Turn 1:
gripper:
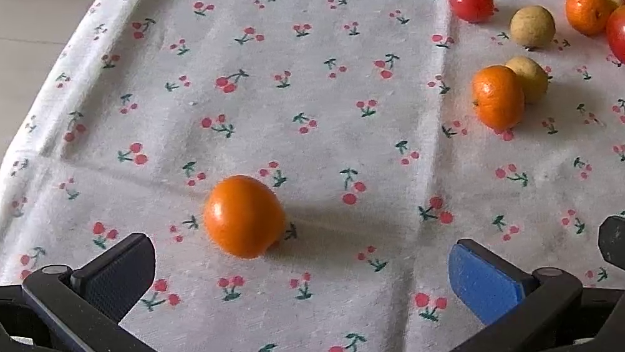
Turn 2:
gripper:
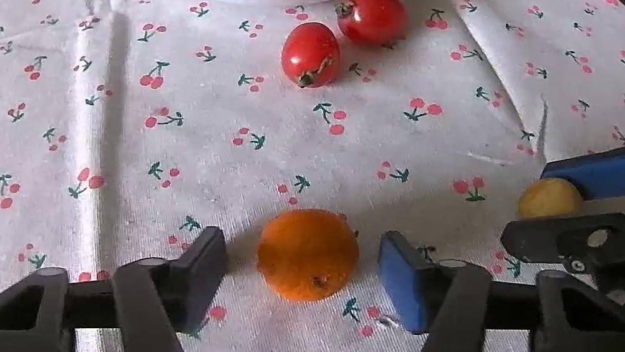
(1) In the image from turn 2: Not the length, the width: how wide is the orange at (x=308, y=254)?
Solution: 31 millimetres.
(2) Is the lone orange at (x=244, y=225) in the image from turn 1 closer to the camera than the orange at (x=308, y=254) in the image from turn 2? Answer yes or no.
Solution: No.
